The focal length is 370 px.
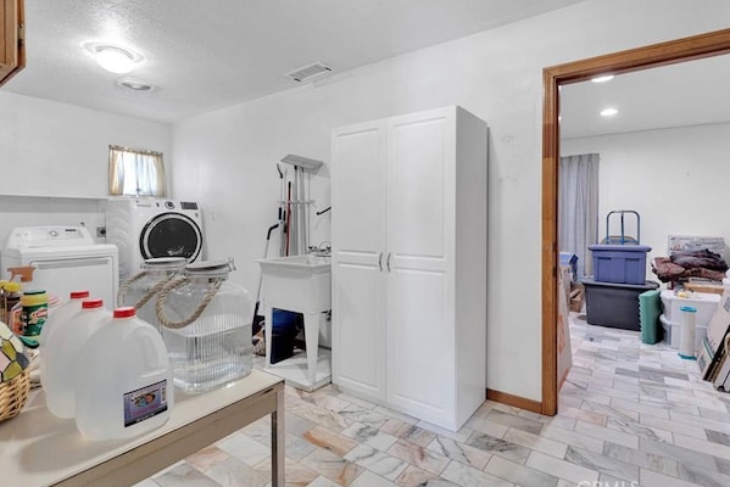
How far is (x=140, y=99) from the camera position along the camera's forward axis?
3.88 m

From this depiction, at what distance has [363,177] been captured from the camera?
246 cm

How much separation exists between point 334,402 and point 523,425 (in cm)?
119

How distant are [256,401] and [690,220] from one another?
19.8 feet

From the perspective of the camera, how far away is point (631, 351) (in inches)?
135

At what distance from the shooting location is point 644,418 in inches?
89.2

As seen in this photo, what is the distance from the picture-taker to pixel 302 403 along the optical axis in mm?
2534

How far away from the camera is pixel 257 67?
312 centimetres

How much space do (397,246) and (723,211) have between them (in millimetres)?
4914

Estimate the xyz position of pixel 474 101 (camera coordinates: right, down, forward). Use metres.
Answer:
(0.75, -0.97, 2.54)

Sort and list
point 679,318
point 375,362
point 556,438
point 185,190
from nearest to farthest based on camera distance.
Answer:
point 556,438 < point 375,362 < point 679,318 < point 185,190

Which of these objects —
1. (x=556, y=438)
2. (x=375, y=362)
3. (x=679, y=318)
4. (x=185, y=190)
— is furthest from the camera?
(x=185, y=190)

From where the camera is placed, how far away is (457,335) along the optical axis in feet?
6.99

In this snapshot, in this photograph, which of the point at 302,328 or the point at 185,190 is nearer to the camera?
the point at 302,328

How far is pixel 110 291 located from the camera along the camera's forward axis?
141 inches

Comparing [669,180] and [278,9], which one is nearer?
[278,9]

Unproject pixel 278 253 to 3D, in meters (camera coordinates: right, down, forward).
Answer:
(-0.87, 0.10, 3.78)

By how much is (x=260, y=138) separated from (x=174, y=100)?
39.0 inches

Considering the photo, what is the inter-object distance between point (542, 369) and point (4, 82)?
2727 mm

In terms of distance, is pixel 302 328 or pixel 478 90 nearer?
pixel 478 90

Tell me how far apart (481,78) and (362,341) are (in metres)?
1.95

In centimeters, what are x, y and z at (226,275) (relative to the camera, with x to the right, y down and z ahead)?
(-40, 9, 108)

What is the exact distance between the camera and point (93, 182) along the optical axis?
4217 mm
